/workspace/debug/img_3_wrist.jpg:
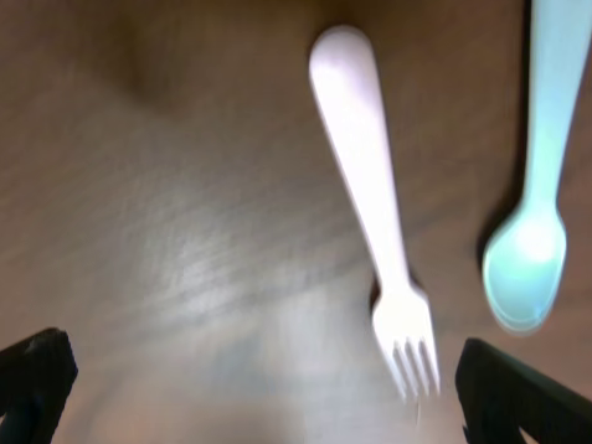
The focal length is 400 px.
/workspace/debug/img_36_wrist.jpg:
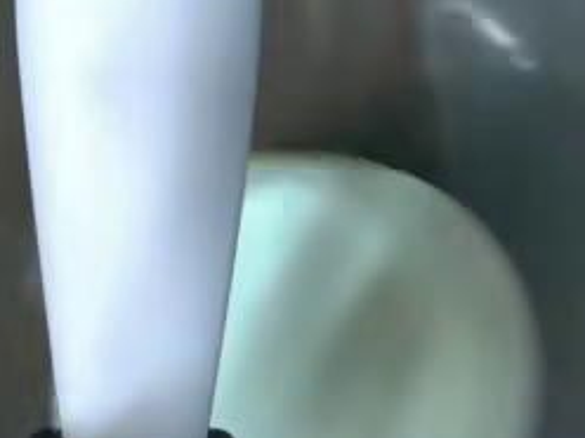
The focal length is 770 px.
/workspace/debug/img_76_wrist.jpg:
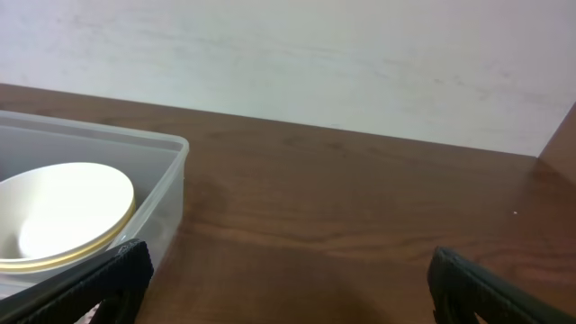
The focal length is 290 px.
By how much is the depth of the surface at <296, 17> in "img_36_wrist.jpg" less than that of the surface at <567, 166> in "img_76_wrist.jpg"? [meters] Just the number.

0.324

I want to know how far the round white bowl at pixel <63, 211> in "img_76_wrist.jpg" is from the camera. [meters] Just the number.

0.286

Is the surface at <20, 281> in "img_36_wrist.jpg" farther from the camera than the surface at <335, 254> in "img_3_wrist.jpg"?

Yes.

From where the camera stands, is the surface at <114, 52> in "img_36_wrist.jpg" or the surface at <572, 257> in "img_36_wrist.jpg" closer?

surface at <114, 52> in "img_36_wrist.jpg"

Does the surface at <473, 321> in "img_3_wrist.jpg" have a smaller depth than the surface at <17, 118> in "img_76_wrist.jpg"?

Yes.

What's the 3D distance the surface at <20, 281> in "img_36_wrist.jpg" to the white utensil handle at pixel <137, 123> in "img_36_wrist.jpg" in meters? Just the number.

0.172

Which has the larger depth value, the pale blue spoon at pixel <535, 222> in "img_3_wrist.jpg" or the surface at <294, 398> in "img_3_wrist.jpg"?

surface at <294, 398> in "img_3_wrist.jpg"

